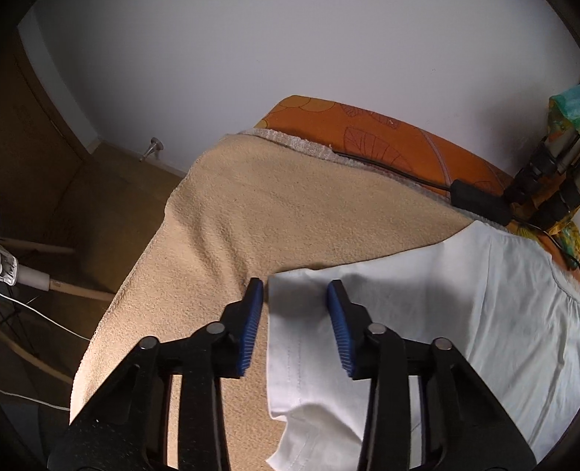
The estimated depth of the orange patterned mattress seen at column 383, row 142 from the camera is 172 millimetres.
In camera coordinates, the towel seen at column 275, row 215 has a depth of 136 millimetres.
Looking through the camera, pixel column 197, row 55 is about 228 millimetres away.
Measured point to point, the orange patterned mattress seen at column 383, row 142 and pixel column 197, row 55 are 283 millimetres apart.
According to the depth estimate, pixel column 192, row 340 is 68 millimetres from the camera.
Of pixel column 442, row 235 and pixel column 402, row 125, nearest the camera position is pixel column 442, row 235.
